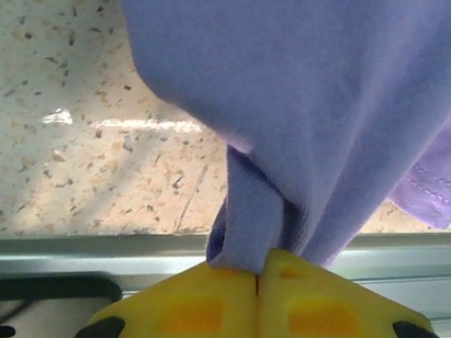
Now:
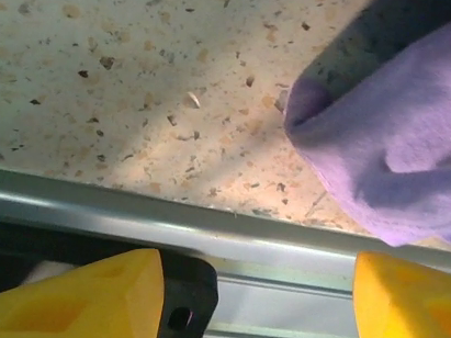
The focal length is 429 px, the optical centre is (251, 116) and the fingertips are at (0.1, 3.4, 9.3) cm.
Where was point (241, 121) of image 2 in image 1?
[102, 164]
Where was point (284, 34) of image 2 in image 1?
[114, 95]
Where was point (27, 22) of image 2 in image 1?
out of view
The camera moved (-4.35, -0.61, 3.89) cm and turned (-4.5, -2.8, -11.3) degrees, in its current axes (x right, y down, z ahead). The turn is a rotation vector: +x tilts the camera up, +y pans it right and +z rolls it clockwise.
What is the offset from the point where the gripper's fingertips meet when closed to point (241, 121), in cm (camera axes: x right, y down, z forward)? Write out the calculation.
Same point in image 1: (102, 164)
Lens distortion: small
Without the rotation = (102, 164) rotated by (4.5, 2.8, 11.3) degrees = (122, 102)
Disparity in x = 122 − 241 = -119 px
Pixels from centre = 122 − 251 = -129 px
Depth = (focal length × move right − pixels from centre × move ahead) / disparity = (429 × (-4.35) − (-129) × 3.89) / (-119) = (-1866.15 − (-501.81)) / (-119) = -1364.34 / (-119) = 11.5 cm
Right of the camera = (x − centre x) × depth / focal length = (241 − 251) × 11.5 / 429 = -0.3 cm
Down from the camera = (y − centre y) × depth / focal length = (121 − 116) × 11.5 / 429 = 0.1 cm
Offset = (right, down, depth) − fingertips = (-0.3, 0.1, 11.5) − (0.1, 3.4, 9.3) = (-0.4, -3.3, 2.2) cm
If I closed now, would that point be between the fingertips? no
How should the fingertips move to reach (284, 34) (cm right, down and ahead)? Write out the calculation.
Same point in image 1: (114, 95)
Lens distortion: small
Without the rotation = (114, 95) rotated by (4.5, 2.8, 11.3) degrees = (145, 37)
Disparity in x = 145 − 284 = -139 px
Pixels from centre = 145 − 251 = -106 px
Depth = (focal length × move right − pixels from centre × move ahead) / disparity = (429 × (-4.35) − (-106) × 3.89) / (-139) = (-1866.15 − (-412.34)) / (-139) = -1453.81 / (-139) = 10.5 cm
Right of the camera = (x − centre x) × depth / focal length = (284 − 251) × 10.5 / 429 = 0.8 cm
Down from the camera = (y − centre y) × depth / focal length = (34 − 116) × 10.5 / 429 = -2.0 cm
Offset = (right, down, depth) − fingertips = (0.8, -2.0, 10.5) − (0.1, 3.4, 9.3) = (0.7, -5.4, 1.2) cm
If I closed now, would that point be between the fingertips? no
